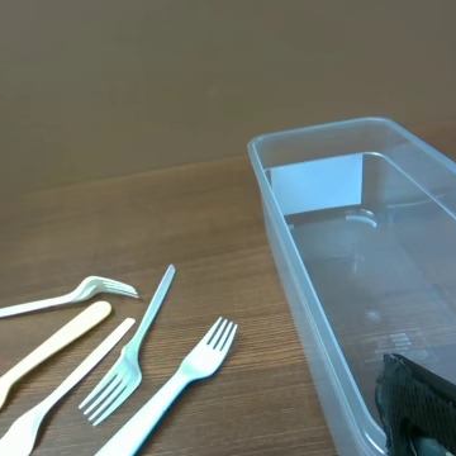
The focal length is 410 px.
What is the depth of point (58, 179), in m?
0.625
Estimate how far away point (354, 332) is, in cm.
30.2
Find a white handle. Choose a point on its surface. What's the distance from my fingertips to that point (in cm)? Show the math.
Where the fingertips would meet: pixel (179, 375), depth ~ 9.5 cm
White handle: pixel (96, 312), depth ~ 36.9 cm
Forward = object depth - fingertip depth = 36.9 - 9.5 = 27.4 cm
Right of the fingertips ~ -7.6 cm
Down from the fingertips ~ 4.0 cm
Distance = sqrt(forward**2 + right**2 + down**2) = sqrt(27.4**2 + (-7.6)**2 + 4.0**2) = 28.7 cm
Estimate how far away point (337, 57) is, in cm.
53.8
